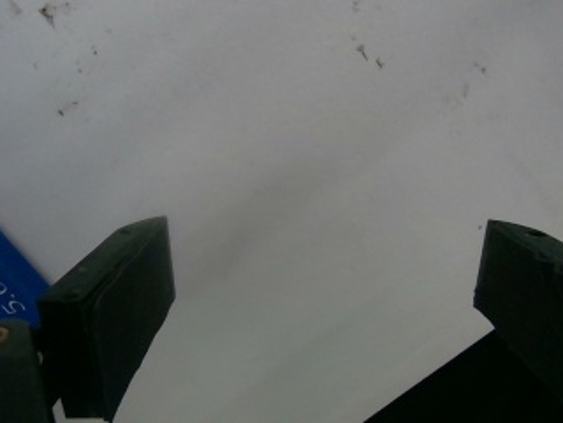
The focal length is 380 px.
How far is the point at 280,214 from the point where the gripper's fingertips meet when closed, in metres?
0.079

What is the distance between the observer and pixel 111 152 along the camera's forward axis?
0.182m

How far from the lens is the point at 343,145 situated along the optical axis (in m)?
0.188

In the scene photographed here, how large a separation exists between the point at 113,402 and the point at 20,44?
0.174 meters

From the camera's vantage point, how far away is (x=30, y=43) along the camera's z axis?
0.566 feet

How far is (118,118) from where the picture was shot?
0.589 feet

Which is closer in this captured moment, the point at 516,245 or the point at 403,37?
the point at 516,245

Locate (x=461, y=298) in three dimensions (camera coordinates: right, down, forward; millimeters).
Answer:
(97, 47, 204)

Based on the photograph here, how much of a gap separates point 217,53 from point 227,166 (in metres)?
0.052

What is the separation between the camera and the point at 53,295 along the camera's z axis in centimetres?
6.4

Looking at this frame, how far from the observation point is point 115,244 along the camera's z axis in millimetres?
83

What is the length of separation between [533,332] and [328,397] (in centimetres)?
15.5

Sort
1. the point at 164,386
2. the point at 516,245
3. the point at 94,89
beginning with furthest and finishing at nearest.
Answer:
the point at 164,386
the point at 94,89
the point at 516,245

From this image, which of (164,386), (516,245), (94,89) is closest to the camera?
(516,245)

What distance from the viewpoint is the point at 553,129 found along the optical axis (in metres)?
0.194

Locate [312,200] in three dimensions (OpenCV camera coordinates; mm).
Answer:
(15, -6, 191)

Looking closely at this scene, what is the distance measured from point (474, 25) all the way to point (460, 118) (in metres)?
0.045

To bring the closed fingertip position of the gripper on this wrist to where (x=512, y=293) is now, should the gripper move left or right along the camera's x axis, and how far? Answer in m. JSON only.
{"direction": "right", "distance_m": 0.040}

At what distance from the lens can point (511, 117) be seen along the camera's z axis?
19.2 centimetres

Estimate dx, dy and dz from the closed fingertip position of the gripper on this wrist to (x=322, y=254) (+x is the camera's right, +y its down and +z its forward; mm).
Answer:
(10, 14, 82)

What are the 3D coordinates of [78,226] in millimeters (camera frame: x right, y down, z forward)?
(-99, 7, 186)

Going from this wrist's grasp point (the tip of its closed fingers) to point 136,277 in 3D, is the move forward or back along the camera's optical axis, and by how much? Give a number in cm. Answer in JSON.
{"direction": "back", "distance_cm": 3.5}

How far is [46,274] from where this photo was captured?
188mm

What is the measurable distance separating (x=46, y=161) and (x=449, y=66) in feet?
0.654

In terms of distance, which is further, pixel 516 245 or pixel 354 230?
pixel 354 230

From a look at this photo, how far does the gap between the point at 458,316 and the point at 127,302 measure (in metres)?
0.186
